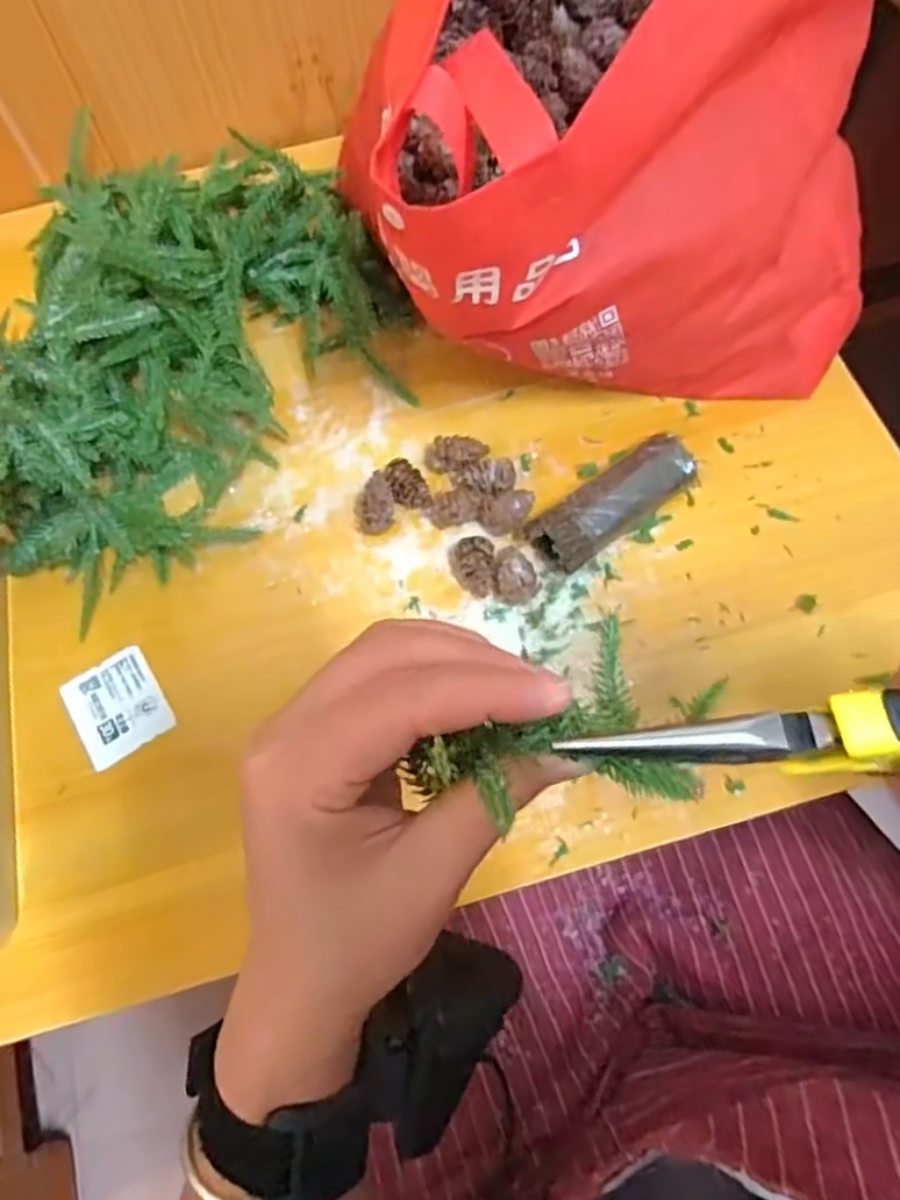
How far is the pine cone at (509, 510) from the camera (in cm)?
44.5
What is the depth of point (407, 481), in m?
0.447
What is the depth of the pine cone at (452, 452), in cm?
46.1
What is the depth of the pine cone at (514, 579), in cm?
42.5
